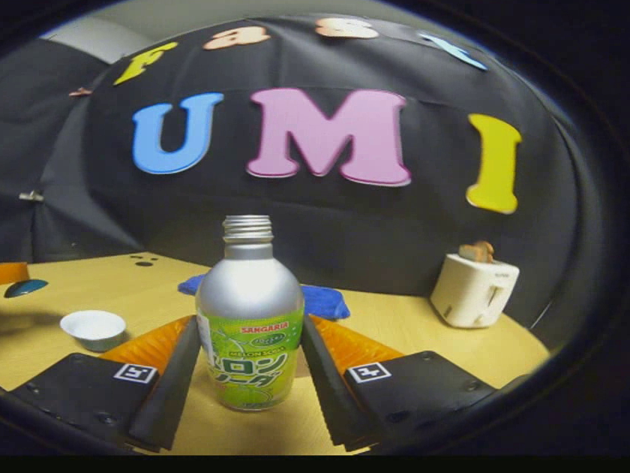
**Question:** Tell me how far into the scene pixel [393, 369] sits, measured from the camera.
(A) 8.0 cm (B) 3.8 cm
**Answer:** A

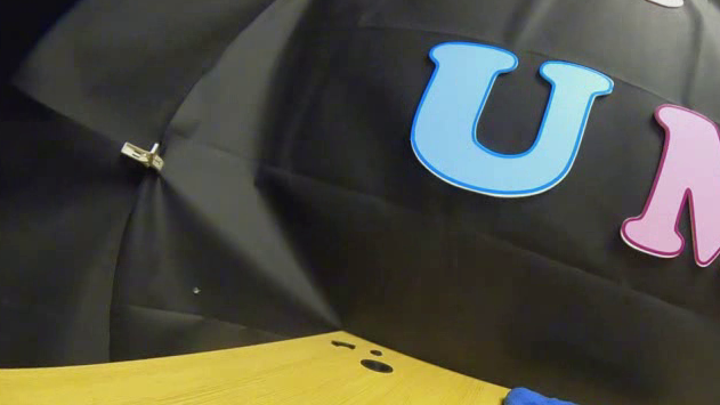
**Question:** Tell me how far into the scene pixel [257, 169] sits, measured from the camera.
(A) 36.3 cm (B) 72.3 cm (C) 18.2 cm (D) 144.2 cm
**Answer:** B

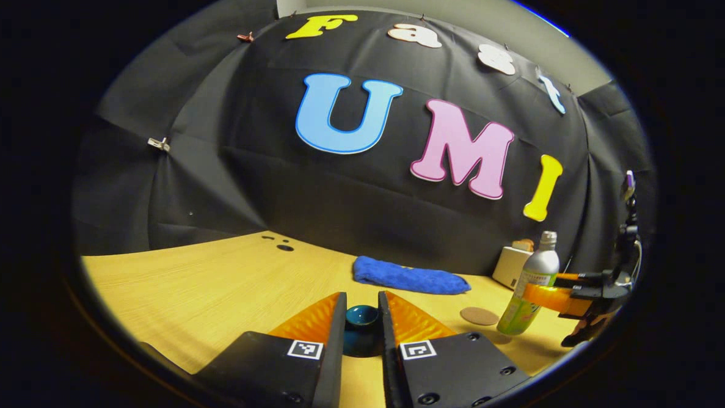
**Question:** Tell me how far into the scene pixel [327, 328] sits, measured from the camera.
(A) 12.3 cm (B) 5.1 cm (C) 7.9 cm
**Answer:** C

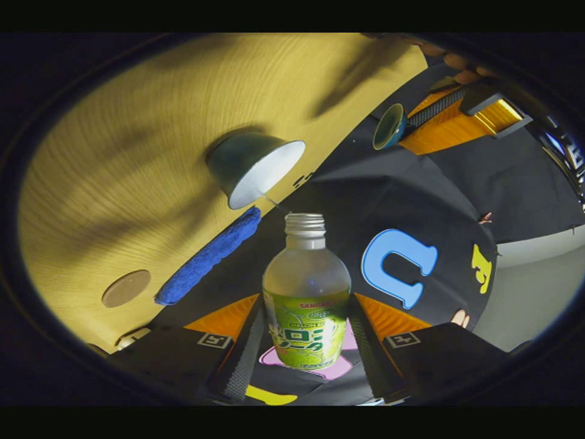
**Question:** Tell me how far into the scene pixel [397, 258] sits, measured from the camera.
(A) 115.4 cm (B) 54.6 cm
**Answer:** B

